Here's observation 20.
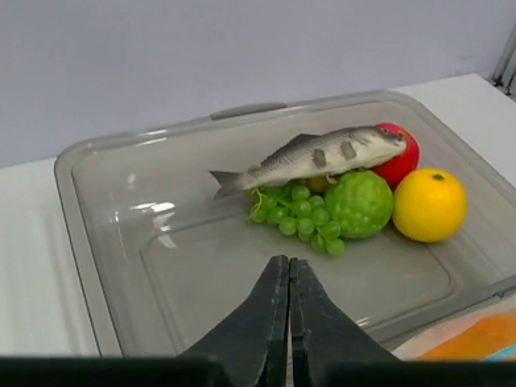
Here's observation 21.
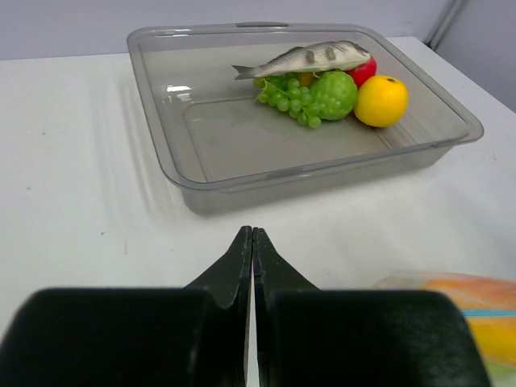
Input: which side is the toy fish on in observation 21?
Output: right
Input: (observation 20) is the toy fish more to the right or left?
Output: right
